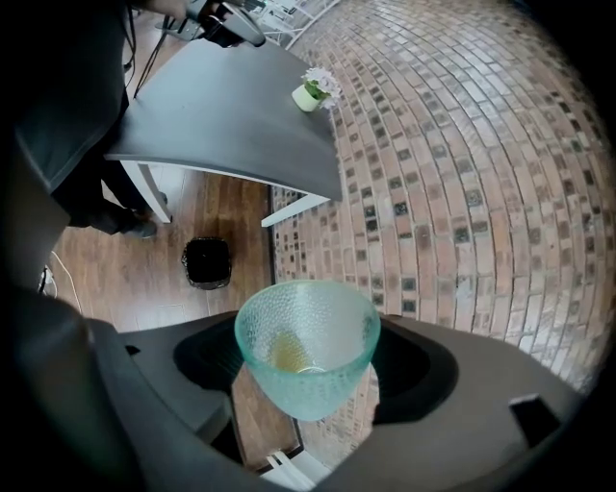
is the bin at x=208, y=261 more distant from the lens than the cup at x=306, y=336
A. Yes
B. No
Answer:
A
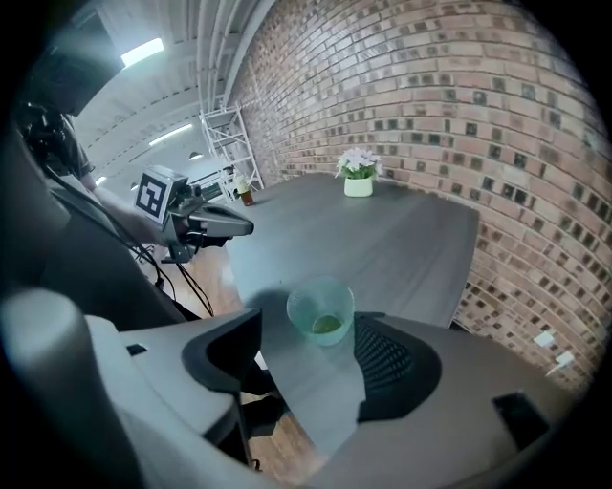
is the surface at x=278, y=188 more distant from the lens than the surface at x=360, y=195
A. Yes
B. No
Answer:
A
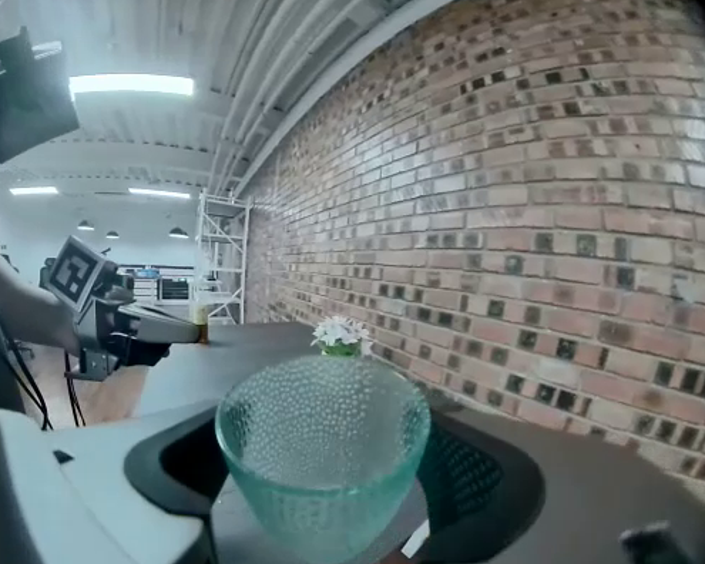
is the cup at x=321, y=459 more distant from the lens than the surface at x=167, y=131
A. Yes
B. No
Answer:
B
